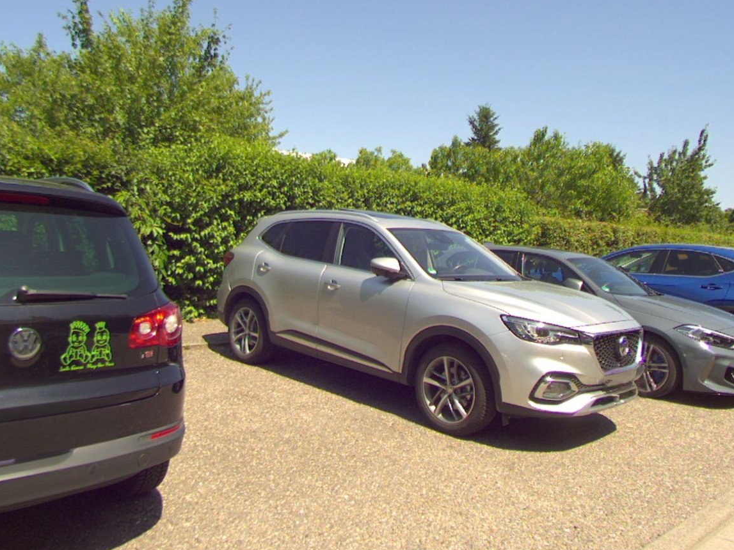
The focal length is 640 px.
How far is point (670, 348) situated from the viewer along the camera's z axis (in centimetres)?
669

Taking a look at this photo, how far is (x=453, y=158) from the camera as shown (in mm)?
20550

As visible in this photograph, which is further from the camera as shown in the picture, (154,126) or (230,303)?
(154,126)

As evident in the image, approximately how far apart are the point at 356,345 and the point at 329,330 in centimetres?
40

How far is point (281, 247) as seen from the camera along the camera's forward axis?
671 cm

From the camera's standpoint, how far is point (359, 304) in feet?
18.4

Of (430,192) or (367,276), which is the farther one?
(430,192)

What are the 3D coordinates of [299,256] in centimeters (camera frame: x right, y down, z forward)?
(-70, -19, 648)

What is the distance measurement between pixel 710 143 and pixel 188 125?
84.9ft

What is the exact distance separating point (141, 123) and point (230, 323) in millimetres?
4814

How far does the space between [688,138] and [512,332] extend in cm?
2992

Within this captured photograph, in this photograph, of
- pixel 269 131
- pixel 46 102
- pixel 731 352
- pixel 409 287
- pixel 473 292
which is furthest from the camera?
pixel 269 131

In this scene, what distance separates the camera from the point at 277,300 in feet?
21.0

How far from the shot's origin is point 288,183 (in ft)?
31.6

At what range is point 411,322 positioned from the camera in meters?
5.17

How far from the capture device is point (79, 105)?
32.8 ft

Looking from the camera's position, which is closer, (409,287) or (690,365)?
(409,287)

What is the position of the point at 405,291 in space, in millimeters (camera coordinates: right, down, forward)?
(313, 132, 5325)

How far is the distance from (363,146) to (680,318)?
42.4m

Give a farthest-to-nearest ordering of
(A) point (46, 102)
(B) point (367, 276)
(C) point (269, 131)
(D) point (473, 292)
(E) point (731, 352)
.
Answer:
(C) point (269, 131), (A) point (46, 102), (E) point (731, 352), (B) point (367, 276), (D) point (473, 292)

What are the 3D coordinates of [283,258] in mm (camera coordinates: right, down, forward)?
(-876, -162, 6558)

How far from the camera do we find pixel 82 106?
10268 mm

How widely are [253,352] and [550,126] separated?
14.0 metres
